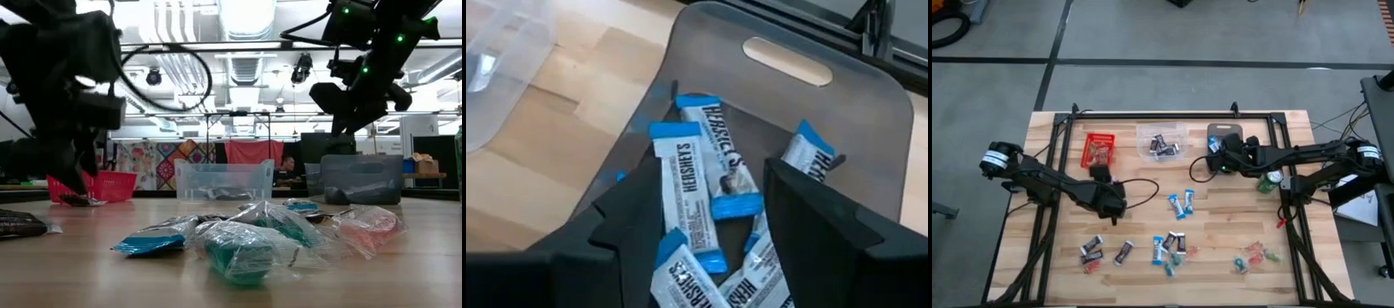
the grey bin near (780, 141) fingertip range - 16.1 cm.
